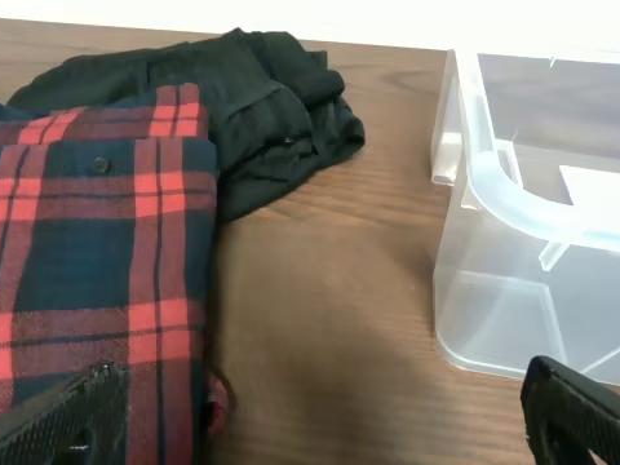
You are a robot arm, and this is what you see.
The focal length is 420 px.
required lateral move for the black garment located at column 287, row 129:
Left.
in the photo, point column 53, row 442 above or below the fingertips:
Below.
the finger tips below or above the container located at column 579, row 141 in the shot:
Below.
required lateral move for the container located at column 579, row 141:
Right.
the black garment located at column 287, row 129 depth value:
33.7cm.
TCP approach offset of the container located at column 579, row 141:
32.3cm.
